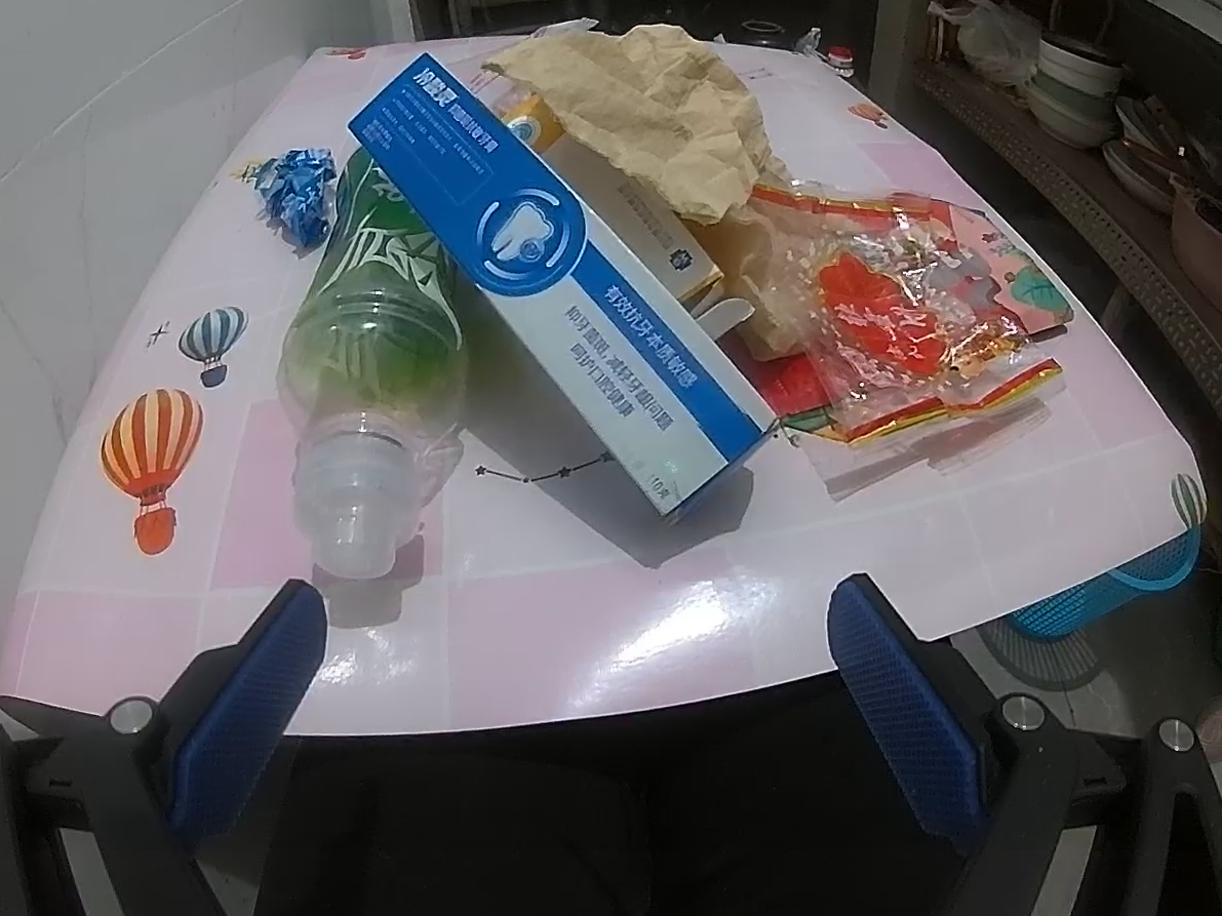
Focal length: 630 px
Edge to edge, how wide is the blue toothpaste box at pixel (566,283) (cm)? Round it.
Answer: 5 centimetres, roughly.
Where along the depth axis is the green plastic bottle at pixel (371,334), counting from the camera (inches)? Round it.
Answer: Maybe 8 inches.
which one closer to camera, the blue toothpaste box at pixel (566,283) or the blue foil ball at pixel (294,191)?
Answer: The blue toothpaste box sits closer.
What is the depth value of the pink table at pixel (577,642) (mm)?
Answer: Somewhere near 191 millimetres.
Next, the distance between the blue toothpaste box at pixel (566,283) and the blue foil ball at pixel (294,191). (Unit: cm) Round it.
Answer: roughly 24 centimetres
